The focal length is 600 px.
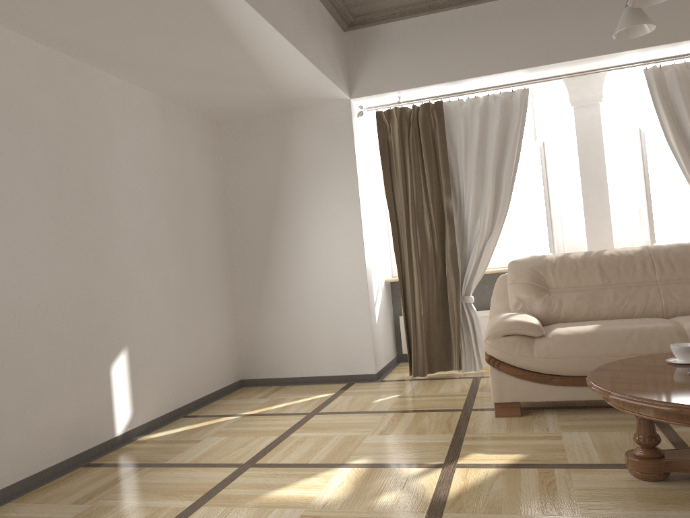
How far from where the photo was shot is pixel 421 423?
3449 mm

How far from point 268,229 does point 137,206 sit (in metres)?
1.34

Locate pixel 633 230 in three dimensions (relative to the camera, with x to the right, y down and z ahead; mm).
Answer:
(2502, -249, 5189)

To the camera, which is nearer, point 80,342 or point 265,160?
point 80,342

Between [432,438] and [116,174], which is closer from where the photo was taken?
[432,438]

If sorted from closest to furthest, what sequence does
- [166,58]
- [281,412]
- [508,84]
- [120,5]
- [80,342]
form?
[120,5]
[80,342]
[166,58]
[281,412]
[508,84]

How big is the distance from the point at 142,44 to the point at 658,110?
3616mm

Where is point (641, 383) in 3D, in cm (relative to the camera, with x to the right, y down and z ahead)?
(112, 47, 226)

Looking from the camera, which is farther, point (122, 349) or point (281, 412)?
point (281, 412)

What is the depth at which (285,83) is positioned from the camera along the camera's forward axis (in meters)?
4.31

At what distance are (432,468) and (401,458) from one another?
0.71 feet

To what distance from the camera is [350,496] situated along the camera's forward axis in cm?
244

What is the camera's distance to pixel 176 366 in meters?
4.24

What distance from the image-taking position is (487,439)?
303 cm

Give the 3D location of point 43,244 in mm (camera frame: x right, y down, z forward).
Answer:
(-1586, -76, 3143)

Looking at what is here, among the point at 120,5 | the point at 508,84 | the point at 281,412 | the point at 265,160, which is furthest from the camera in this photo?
the point at 265,160

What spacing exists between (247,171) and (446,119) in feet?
5.66

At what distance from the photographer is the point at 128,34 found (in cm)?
325

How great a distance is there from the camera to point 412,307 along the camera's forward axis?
4.82 metres

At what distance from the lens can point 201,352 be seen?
4570 mm

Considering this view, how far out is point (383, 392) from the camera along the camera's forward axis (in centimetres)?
440

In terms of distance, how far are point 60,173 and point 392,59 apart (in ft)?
8.80

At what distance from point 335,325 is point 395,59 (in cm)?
220
